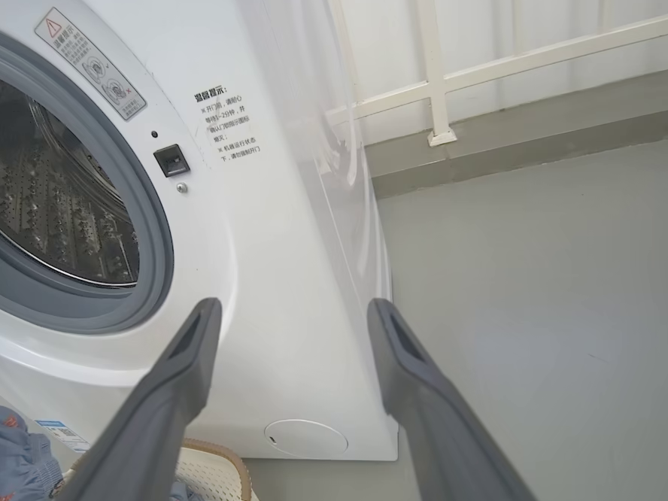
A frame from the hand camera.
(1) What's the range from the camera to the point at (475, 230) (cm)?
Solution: 75.4
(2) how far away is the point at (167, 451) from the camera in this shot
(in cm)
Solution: 6.3
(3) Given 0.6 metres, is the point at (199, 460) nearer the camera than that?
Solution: yep
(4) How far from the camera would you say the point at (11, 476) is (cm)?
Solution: 23.1
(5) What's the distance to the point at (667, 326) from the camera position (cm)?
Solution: 50.6
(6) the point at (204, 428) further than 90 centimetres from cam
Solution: nope
